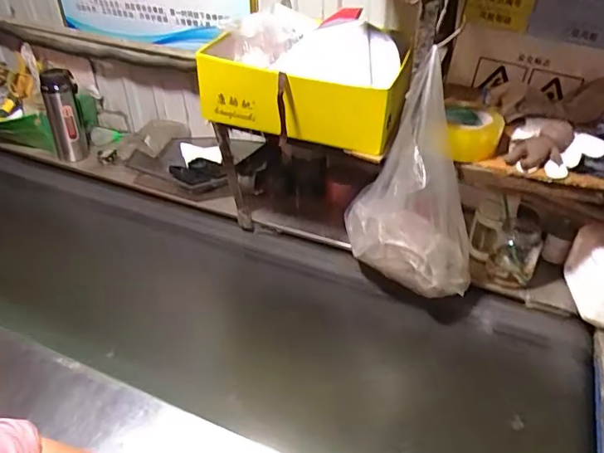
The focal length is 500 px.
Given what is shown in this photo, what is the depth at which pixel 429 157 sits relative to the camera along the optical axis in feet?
2.641

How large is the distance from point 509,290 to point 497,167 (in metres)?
0.268

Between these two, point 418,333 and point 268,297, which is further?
point 268,297

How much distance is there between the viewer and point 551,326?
2.895ft

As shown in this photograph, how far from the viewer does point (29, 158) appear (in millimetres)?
1339

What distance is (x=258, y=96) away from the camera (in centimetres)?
82.1

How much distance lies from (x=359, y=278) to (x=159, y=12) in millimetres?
765

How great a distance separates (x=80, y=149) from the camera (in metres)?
1.335

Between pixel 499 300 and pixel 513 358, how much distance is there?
0.429 feet

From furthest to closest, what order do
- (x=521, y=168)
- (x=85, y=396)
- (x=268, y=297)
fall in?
(x=268, y=297) > (x=521, y=168) > (x=85, y=396)

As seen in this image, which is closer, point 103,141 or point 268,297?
point 268,297

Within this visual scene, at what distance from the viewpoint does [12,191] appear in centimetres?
124.3

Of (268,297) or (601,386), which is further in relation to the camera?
(268,297)

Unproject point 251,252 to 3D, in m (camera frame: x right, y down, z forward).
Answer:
(-0.107, 0.055, 1.064)

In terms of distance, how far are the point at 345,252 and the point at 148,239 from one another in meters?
0.444

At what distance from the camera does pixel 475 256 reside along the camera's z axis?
3.291 feet

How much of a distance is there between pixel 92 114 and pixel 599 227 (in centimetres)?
129.9

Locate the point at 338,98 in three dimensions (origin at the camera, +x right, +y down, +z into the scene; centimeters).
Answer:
(5.8, -20.1, 78.5)

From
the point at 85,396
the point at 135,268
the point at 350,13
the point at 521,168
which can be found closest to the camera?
the point at 85,396

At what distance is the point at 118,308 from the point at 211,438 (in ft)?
1.410

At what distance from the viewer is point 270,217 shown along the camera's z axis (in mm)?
1134

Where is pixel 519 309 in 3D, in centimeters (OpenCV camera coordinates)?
(39.9, 15.1, 91.8)

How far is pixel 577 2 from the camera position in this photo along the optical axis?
83.2 centimetres
